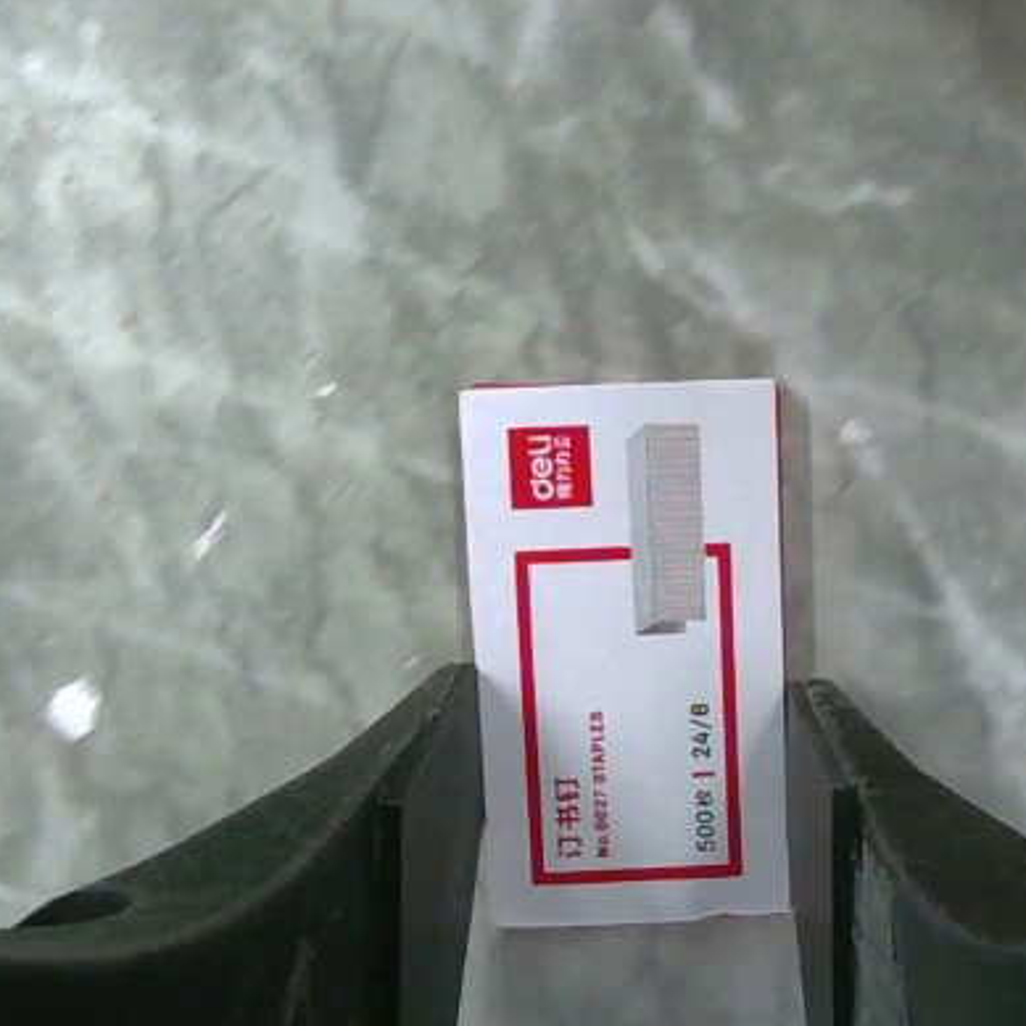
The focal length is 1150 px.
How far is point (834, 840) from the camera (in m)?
0.106
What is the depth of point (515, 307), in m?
0.149
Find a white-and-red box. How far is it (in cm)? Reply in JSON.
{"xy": [629, 716], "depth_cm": 14.3}
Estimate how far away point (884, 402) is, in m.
0.152
